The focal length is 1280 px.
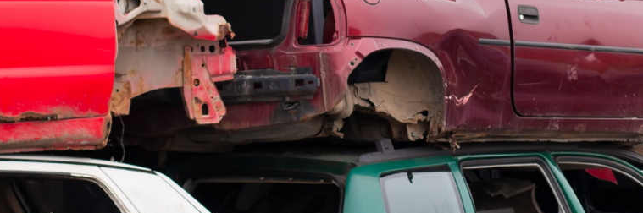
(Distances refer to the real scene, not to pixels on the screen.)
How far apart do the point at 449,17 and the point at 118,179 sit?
2.07 metres

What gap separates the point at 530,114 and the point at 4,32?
289 cm

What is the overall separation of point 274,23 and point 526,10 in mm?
1343

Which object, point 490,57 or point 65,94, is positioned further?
point 490,57

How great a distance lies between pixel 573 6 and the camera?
676cm

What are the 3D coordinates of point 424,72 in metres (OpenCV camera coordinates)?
(0.50, -0.17, 6.23)

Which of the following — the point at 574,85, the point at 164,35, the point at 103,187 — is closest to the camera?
the point at 103,187

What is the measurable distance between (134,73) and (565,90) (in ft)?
7.94

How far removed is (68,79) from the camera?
16.3 feet

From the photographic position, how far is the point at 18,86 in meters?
4.79

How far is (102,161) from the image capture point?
15.6 feet

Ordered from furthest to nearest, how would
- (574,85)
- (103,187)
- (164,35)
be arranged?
(574,85), (164,35), (103,187)

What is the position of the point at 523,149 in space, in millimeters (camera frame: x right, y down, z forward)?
(1000, 211, 6408)

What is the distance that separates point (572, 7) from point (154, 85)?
2425 mm

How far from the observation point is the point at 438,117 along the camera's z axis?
240 inches

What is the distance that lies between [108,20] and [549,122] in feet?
8.52

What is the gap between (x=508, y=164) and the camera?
6.18 m

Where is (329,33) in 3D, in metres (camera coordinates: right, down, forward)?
(0.04, -0.33, 5.77)

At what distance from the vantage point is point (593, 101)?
689cm

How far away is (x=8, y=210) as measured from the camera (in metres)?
5.31

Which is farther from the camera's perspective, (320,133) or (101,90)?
(320,133)

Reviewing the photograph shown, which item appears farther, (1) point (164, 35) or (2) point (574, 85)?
(2) point (574, 85)

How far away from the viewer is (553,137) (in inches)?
268
